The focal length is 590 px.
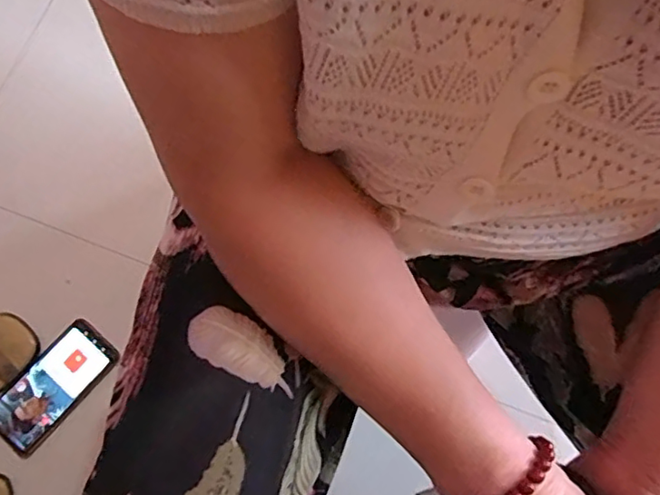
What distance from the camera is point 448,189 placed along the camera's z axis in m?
0.281

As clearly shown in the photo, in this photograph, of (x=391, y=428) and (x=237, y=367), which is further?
(x=391, y=428)

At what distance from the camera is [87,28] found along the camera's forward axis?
876 mm

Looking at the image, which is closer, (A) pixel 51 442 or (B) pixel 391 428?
(B) pixel 391 428

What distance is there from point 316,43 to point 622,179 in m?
0.158

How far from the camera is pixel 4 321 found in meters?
0.716

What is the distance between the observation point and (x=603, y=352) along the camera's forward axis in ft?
1.364

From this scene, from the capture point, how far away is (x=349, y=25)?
182mm

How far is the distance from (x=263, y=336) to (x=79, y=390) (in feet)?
1.706

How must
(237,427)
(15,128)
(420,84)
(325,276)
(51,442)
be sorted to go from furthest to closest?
(15,128)
(51,442)
(325,276)
(237,427)
(420,84)

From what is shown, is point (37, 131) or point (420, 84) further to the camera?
point (37, 131)

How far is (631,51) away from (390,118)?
0.287ft

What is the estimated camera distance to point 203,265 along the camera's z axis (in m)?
0.314

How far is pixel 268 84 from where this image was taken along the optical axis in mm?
219

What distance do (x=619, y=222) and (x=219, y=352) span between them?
0.768 ft

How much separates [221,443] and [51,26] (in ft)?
2.714

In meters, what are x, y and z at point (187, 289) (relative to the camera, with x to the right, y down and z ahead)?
(-0.077, 0.022, 0.311)

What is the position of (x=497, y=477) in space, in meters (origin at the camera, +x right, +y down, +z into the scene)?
(0.085, 0.117, 0.307)

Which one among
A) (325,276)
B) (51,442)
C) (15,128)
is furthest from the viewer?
(15,128)

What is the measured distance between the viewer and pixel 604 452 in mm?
394

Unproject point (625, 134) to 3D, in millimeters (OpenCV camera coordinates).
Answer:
(119, -46, 249)

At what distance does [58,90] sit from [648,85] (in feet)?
2.726

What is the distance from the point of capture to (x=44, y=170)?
0.799 metres
